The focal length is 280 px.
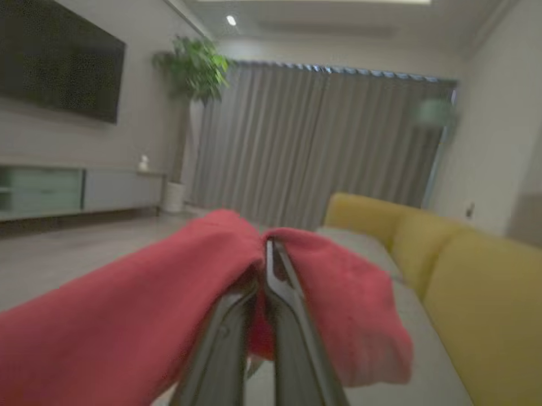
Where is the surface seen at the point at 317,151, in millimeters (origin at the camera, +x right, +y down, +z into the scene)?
(556, -615, 3473)

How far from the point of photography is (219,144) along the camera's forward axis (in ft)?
12.590

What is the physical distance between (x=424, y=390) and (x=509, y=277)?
386 mm

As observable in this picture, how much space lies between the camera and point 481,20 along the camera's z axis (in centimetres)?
243.4

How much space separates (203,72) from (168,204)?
1.476 metres

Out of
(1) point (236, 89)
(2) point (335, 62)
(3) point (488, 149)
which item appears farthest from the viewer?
(1) point (236, 89)

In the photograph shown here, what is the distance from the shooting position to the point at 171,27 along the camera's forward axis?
3.019 meters

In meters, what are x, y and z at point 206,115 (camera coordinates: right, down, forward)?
(-0.875, -1.191, 3.859)

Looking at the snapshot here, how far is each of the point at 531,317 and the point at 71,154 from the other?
283.8 cm

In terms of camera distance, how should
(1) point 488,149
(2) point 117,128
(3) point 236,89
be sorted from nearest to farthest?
(1) point 488,149
(2) point 117,128
(3) point 236,89

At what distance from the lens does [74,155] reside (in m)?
2.266

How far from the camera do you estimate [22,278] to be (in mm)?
1251

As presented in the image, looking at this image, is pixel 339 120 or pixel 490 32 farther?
pixel 339 120

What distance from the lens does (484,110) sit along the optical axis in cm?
212.8

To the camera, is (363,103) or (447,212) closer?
(447,212)

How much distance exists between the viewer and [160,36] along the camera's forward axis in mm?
2903

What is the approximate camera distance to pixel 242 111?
371.5 cm

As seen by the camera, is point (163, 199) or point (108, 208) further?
point (163, 199)

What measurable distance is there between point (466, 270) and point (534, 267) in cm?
28.5

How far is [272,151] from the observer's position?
3633mm

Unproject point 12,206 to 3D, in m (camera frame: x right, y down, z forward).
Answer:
(-1.580, 0.014, 1.593)

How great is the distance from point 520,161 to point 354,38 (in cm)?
240.5

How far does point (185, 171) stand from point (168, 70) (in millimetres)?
1152
